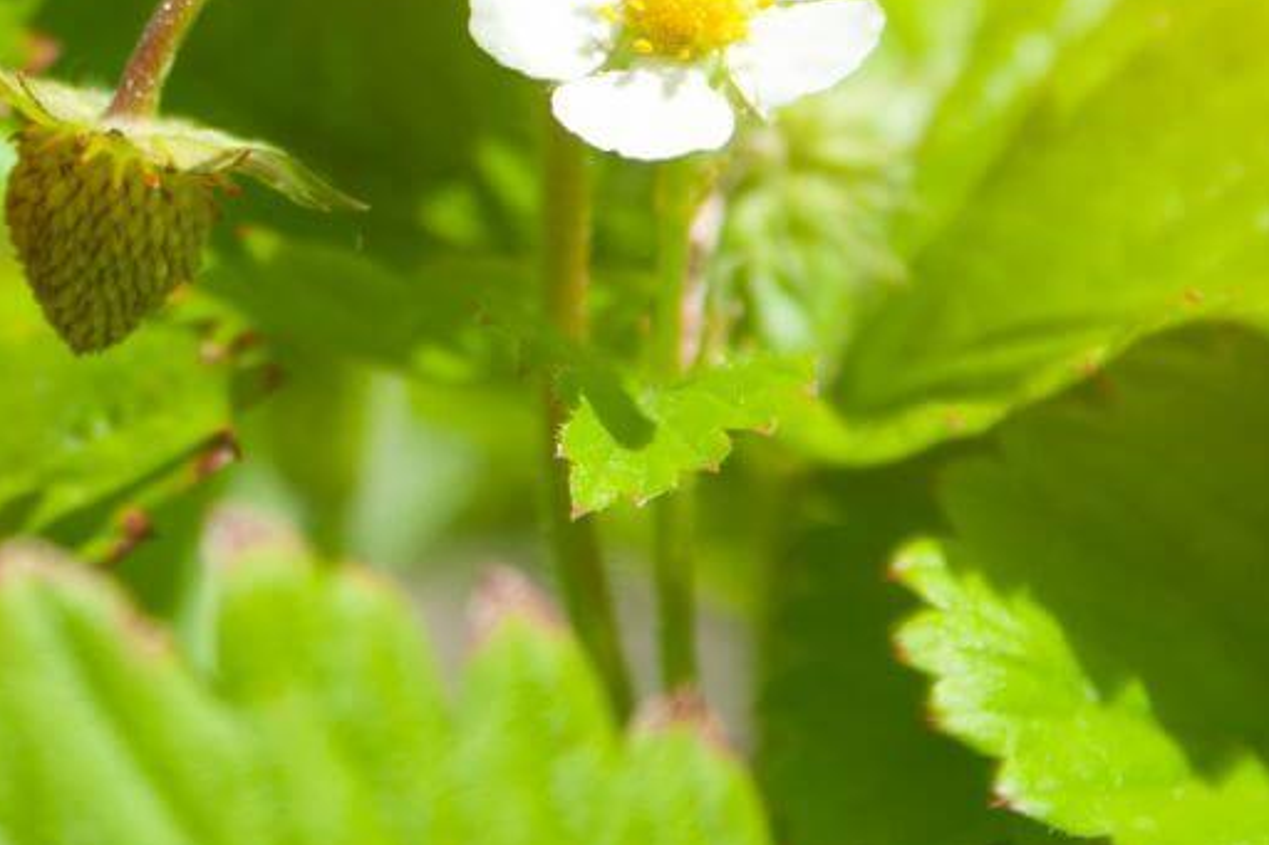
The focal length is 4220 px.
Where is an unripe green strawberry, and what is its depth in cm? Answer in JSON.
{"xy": [117, 199], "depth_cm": 14.5}
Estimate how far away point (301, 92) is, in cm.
17.1
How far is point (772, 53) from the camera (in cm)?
15.0
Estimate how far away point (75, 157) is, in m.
0.145
